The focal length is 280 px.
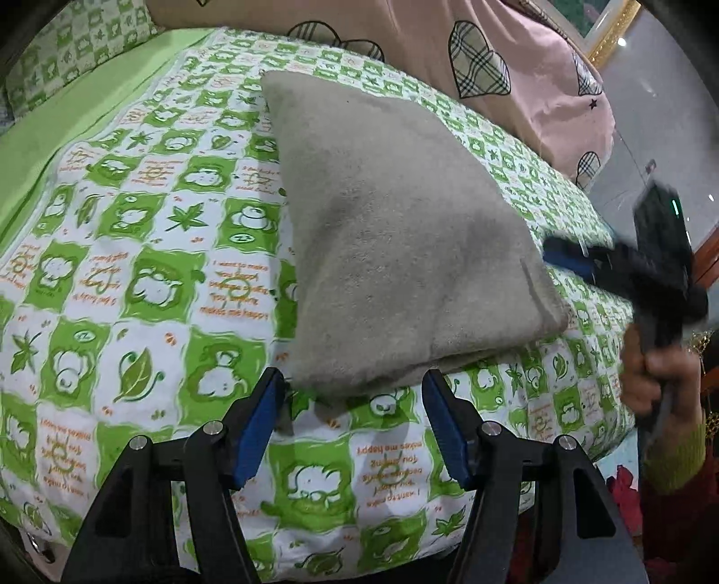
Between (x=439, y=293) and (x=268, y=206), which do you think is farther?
(x=268, y=206)

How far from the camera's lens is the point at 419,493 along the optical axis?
0.372ft

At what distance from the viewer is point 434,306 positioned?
12.9cm

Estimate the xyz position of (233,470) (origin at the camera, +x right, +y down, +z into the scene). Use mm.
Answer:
(-33, 47, 61)

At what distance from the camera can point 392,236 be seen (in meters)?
0.123

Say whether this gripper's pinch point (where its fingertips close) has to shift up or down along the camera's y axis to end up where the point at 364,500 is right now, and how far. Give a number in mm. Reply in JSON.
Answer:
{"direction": "down", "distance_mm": 56}

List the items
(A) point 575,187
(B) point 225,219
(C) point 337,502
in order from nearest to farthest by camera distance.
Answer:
(C) point 337,502, (B) point 225,219, (A) point 575,187

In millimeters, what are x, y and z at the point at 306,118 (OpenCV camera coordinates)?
(-32, -124, 158)

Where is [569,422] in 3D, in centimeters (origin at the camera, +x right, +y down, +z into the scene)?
(19.5, 11.1, 17.7)

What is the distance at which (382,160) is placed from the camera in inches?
5.58

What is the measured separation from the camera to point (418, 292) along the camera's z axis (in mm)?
125

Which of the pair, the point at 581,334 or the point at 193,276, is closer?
the point at 193,276

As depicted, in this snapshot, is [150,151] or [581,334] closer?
[150,151]

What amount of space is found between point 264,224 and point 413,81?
0.493 m

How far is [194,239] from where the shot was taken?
135 millimetres

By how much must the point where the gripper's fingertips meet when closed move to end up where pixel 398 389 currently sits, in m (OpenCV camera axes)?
(0.023, 0.011, 0.007)

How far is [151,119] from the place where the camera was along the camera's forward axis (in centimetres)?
16.9

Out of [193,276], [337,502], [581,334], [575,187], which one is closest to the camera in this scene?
[337,502]

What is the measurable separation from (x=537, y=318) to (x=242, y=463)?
0.650ft

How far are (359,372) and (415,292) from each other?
45 millimetres

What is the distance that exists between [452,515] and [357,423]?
8.2 cm

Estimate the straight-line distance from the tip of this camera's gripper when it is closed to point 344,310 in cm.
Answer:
3.8

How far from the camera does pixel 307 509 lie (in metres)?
0.093

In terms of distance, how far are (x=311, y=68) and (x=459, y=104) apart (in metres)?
0.345

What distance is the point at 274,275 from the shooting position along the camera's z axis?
144 millimetres

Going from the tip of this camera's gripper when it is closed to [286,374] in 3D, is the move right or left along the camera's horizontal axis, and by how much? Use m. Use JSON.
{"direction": "left", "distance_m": 0.031}

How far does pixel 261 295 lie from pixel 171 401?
0.069 m
